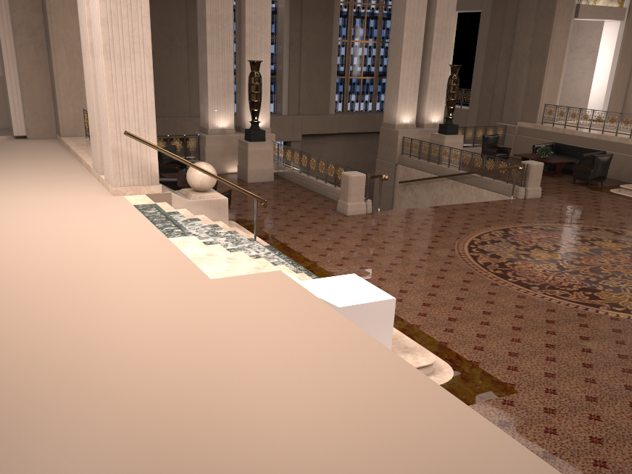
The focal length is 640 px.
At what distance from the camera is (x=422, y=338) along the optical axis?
295 inches

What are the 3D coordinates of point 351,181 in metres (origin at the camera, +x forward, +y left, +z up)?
(13.01, -0.70, 1.09)

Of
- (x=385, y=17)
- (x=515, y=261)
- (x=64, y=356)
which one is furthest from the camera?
(x=385, y=17)

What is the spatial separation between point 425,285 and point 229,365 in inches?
206

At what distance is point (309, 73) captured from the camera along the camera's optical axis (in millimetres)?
25096

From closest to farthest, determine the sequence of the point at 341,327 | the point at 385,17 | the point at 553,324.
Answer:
the point at 341,327 < the point at 553,324 < the point at 385,17

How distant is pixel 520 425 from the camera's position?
5.73 metres

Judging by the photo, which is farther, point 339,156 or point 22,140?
point 339,156

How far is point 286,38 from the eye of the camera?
24.4 metres

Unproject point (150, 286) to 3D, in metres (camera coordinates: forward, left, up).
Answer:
(6.07, 1.59, -0.47)

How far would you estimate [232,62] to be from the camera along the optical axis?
54.8 ft

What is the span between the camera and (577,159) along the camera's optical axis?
18.8m

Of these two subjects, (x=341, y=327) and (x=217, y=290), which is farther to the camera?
(x=217, y=290)

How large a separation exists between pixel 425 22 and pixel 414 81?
1712mm

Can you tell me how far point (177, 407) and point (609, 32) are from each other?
23305 millimetres

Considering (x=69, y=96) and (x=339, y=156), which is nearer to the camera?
(x=69, y=96)

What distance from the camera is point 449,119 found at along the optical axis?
18.7 metres

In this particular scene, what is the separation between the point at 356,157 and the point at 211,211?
57.4ft

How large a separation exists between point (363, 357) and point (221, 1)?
13441 mm

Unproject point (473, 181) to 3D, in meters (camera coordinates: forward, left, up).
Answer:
(16.66, -4.00, 1.38)

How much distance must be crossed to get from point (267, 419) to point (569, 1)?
65.6ft

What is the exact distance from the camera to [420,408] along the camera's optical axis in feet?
13.5

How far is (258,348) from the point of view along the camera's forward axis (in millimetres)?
4878
